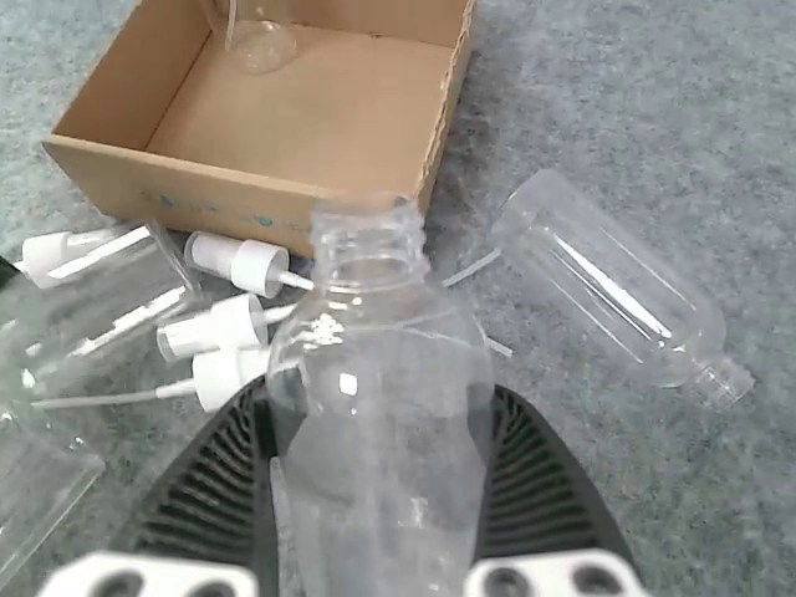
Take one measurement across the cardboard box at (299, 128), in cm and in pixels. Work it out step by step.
Physical span ≈ 17.1 cm
Edge pixels: (54, 128), (448, 128)
Span in pixels = 448 - 54 = 394 px
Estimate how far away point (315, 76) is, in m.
0.331
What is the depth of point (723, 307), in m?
0.251
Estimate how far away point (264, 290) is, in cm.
24.7
